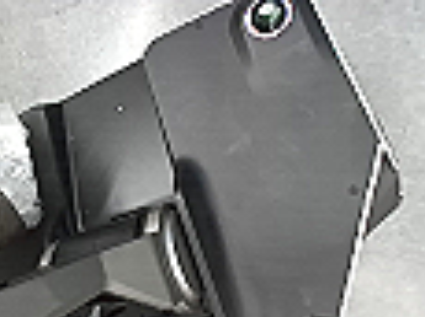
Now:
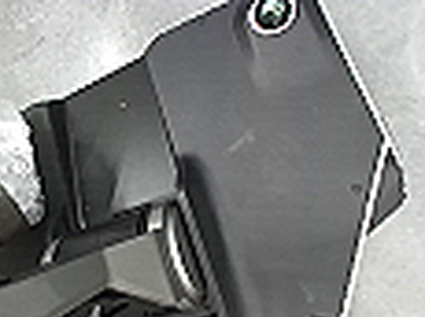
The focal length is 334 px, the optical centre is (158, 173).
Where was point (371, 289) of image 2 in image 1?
out of view
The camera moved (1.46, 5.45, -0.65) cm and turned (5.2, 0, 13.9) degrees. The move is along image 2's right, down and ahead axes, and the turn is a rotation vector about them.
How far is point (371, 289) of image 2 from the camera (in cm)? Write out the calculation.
In image 1: out of view, so can't triangulate
Estimated depth ≈ 59.9 cm
